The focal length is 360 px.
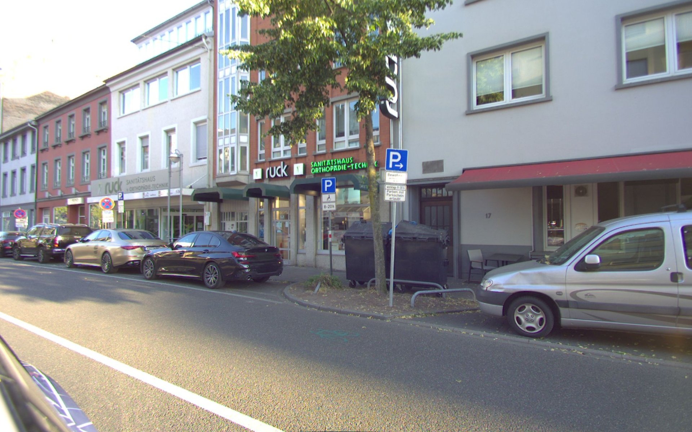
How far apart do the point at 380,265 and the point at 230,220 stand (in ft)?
31.7

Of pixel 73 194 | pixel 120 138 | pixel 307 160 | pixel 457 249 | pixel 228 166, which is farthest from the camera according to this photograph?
pixel 73 194

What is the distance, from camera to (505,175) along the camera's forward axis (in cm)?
833

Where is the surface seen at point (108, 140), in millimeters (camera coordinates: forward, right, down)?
(21712, -14010, -4340)

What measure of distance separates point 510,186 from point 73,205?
26.8m

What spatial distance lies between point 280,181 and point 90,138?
668 inches

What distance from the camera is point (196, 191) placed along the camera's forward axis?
14.5 m

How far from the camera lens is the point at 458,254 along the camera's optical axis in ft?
32.9

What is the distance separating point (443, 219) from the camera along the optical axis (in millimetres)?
10686

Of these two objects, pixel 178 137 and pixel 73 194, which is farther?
pixel 73 194

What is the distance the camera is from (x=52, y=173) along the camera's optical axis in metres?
26.4

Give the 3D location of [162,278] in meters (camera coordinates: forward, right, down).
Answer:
(10.82, -5.36, 1.86)

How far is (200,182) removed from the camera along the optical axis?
16.6m

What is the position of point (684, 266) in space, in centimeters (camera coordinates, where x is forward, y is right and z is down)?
(417, 398, 58)

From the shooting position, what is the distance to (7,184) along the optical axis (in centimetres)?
3187

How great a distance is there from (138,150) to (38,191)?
1464 centimetres

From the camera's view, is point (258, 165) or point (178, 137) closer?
point (258, 165)

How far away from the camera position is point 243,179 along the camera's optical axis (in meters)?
14.7

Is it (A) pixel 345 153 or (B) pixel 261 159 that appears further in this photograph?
(B) pixel 261 159

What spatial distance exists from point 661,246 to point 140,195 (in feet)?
60.8

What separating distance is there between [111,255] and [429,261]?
33.5 feet

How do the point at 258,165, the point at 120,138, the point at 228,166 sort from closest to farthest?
the point at 258,165 → the point at 228,166 → the point at 120,138

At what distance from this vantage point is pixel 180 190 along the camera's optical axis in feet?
50.5
